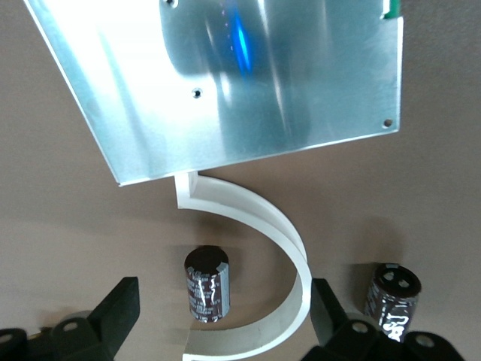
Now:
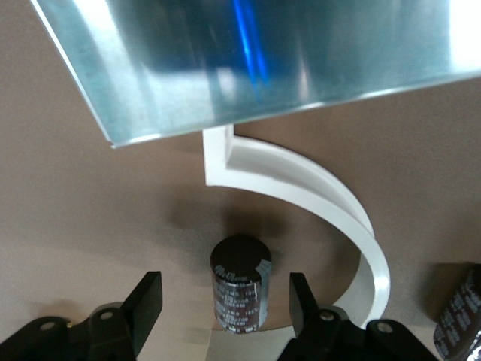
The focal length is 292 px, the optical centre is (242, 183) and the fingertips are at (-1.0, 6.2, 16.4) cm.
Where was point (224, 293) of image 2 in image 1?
[194, 288]
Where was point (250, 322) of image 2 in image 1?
[215, 311]
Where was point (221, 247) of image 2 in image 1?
[192, 255]
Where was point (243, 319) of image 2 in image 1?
[209, 308]
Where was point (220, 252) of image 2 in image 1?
[191, 258]
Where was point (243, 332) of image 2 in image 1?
[210, 320]
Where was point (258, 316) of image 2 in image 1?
[221, 306]
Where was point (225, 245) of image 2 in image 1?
[196, 253]
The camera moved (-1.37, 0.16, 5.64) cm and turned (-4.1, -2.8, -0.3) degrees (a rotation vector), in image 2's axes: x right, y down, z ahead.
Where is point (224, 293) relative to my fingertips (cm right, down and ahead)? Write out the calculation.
Same point in image 1: (194, 288)
Lens distortion: small
With the camera's turn undone = (194, 288) rotated by (4.1, 2.8, 0.3) degrees = (209, 264)
Parallax in y = 264 - 293 = -29 px
Pixels from centre = 264 - 183 = 81 px
Depth = (focal length * move down - pixels from centre * move ahead) / parallax = (292 * 0.16 - 81 * 5.64) / (-29) = (46.72 - 456.84) / (-29) = -410.12 / (-29) = 14.1 cm
Right of the camera = (x - centre x) * depth / focal length = (224 - 242) * 14.1 / 292 = -0.9 cm
Down from the camera = (y - centre y) * depth / focal length = (293 - 183) * 14.1 / 292 = 5.3 cm
Offset = (right, down, depth) - fingertips = (-0.9, 5.3, 14.1) - (-1.0, 6.2, 16.4) = (0.1, -0.9, -2.3) cm
Between the fingers? maybe
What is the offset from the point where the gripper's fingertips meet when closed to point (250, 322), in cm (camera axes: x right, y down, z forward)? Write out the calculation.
Same point in image 1: (215, 311)
Lens distortion: small
With the camera's turn undone = (215, 311) rotated by (4.1, 2.8, 0.3) degrees = (229, 286)
Parallax in y = 286 - 322 = -36 px
Pixels from centre = 286 - 183 = 103 px
Depth = (focal length * move down - pixels from centre * move ahead) / parallax = (292 * 0.16 - 103 * 5.64) / (-36) = (46.72 - 580.92) / (-36) = -534.2 / (-36) = 14.8 cm
Right of the camera = (x - centre x) * depth / focal length = (250 - 242) * 14.8 / 292 = 0.4 cm
Down from the camera = (y - centre y) * depth / focal length = (322 - 183) * 14.8 / 292 = 7.0 cm
Offset = (right, down, depth) - fingertips = (0.4, 7.0, 14.8) - (-1.0, 6.2, 16.4) = (1.4, 0.8, -1.6) cm
Between the fingers? yes
